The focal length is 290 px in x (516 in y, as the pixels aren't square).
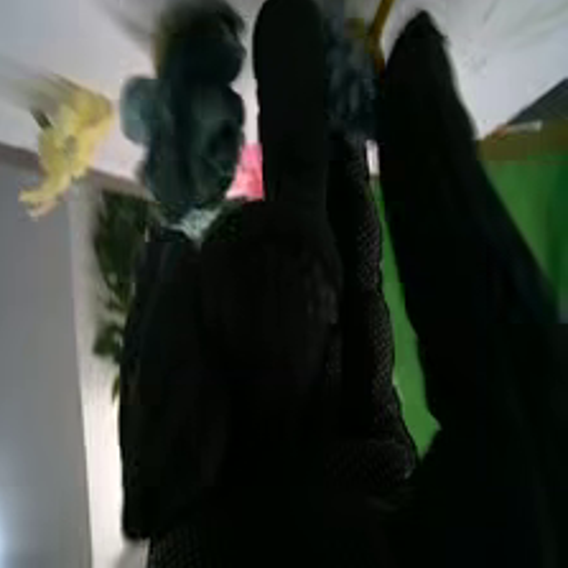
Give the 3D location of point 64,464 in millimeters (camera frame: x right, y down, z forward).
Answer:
(-1960, 911, 2569)

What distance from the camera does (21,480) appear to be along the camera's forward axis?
2600mm

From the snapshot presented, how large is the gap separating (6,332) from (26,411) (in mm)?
436

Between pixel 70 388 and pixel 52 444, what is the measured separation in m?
0.335

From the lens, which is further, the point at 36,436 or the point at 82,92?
the point at 36,436

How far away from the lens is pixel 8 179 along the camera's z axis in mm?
2534

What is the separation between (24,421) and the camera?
2.581 m

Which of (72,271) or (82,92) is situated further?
(72,271)

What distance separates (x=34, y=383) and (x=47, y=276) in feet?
1.819

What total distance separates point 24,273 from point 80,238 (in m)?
0.496

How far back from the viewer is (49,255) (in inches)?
99.81

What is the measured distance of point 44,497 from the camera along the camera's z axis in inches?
101.94

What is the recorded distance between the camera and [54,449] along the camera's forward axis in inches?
101.19

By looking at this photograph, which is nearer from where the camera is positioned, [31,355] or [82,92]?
[82,92]

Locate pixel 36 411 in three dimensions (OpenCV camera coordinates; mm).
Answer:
(-2212, 642, 2571)

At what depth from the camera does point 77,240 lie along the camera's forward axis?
101.48 inches

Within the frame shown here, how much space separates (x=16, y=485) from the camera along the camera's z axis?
2605 mm

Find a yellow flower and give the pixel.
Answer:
(75, 138)
